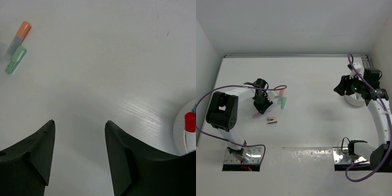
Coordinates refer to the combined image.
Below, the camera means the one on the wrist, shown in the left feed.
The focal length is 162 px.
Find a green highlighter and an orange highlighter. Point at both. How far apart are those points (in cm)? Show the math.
Green highlighter: at (15, 60), depth ≈ 43.2 cm
Orange highlighter: at (19, 36), depth ≈ 43.5 cm
Difference across the image ≈ 6.6 cm
Depth difference = 43.5 - 43.2 = 0.3 cm
Distance = √(difference across the image² + depth difference²) = √(6.6² + 0.3²) = 6.6 cm
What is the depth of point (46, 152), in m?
0.106
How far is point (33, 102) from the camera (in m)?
0.414
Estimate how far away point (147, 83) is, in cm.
34.0
